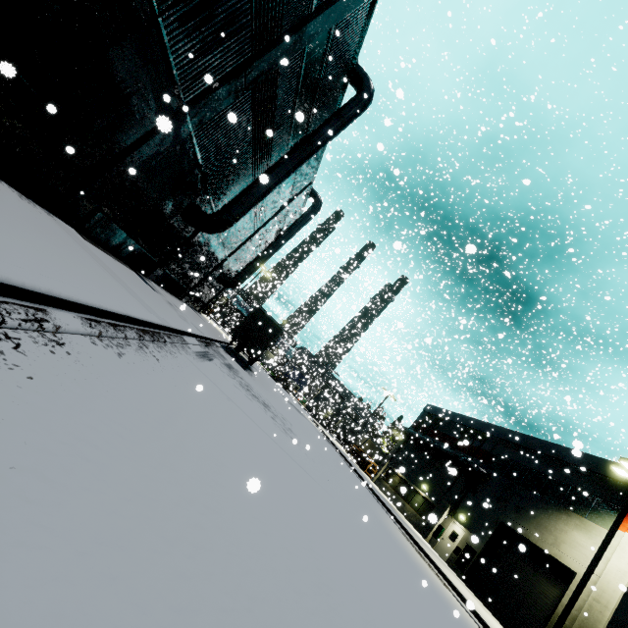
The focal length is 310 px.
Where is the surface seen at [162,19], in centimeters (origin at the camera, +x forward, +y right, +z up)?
(725, -350, 681)

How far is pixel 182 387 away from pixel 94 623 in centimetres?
476

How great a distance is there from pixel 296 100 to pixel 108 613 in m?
17.6

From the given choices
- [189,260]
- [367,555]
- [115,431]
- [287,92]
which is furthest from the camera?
[189,260]

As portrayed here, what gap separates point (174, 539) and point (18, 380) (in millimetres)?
1753

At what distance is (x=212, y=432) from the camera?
208 inches

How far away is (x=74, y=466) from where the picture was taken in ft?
7.25

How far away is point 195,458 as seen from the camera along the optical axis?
154 inches

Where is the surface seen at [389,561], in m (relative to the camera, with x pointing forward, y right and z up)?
(8.16, 1.95, -6.44)

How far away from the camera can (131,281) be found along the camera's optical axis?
1065 centimetres

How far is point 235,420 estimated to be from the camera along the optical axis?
7.31 meters

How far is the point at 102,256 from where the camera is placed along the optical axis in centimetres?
985

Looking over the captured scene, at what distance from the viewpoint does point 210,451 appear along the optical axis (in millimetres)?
4508

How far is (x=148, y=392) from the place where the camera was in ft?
14.6

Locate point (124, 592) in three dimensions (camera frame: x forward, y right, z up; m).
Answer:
(1.76, -1.06, -1.56)

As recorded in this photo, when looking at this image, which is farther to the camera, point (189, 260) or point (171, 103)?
point (189, 260)

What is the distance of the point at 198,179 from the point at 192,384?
10.2 metres

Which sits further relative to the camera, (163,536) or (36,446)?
(163,536)

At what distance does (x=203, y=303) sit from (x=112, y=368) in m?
28.9

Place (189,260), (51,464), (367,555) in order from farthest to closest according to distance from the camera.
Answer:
1. (189,260)
2. (367,555)
3. (51,464)

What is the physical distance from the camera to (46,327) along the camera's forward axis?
11.3 feet

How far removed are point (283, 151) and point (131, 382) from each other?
17.2 m

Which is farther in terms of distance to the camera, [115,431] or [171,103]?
[171,103]
